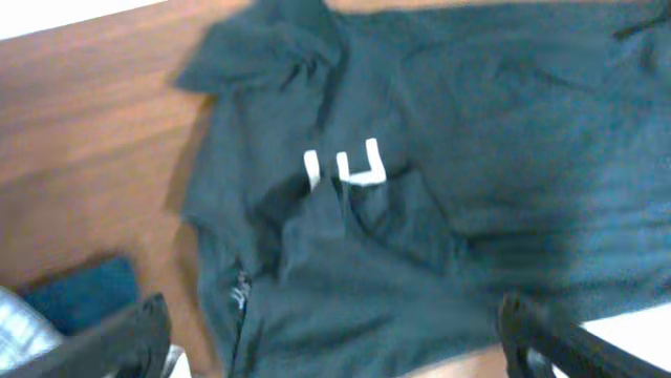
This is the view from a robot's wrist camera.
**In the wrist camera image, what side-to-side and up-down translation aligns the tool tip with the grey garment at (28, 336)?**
To point right at the grey garment at (28, 336), I need to shift 229 millimeters left and 137 millimeters down.

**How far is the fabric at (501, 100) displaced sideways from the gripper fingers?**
Measured left/right from the fingertips, the fabric at (501, 100) sits 190 millimeters right.

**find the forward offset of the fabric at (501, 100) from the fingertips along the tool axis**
Only counting the approach direction, the fabric at (501, 100) is forward of the fingertip plane by 326 millimeters.

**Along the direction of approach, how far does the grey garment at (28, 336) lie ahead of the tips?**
The axial distance from the jaws to the grey garment at (28, 336) is 107 millimeters.

